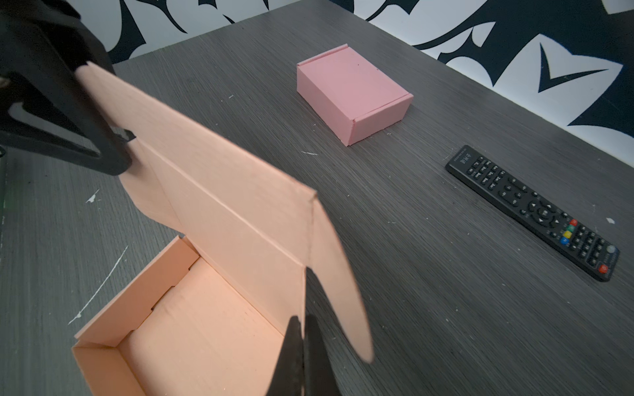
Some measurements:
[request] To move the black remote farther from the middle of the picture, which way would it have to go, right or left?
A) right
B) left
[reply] A
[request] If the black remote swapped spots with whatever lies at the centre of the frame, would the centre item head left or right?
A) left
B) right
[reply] B
